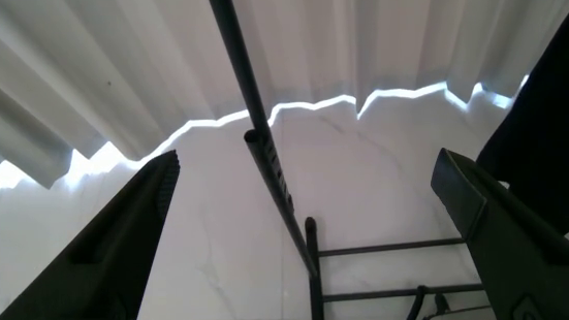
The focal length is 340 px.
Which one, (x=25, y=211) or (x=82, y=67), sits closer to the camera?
(x=82, y=67)

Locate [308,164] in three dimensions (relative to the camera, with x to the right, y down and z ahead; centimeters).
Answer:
(9.4, 1.9, 130.4)

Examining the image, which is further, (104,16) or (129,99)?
(129,99)

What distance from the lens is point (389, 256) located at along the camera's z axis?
106.4 centimetres

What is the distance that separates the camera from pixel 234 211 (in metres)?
1.239

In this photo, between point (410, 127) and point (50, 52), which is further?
point (410, 127)

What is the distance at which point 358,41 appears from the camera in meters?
1.198

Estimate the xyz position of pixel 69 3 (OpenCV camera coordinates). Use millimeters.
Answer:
(-618, -451, 958)

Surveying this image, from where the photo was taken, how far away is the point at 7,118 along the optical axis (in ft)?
3.782

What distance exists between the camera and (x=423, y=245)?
3.492 feet

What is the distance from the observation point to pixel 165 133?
1454 mm

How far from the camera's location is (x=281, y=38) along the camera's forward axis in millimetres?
1193

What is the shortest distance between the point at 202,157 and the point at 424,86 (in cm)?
96.9

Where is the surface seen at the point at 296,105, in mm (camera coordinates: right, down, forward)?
(56, -236, 1474)

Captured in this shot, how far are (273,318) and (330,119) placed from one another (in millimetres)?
798

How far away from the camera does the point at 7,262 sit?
4.118 ft

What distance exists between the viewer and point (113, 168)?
1418 millimetres

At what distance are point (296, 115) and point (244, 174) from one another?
0.352 m

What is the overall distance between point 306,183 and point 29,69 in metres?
1.005

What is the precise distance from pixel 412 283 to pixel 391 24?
2.800 ft

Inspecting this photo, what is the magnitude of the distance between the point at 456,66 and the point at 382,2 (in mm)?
445
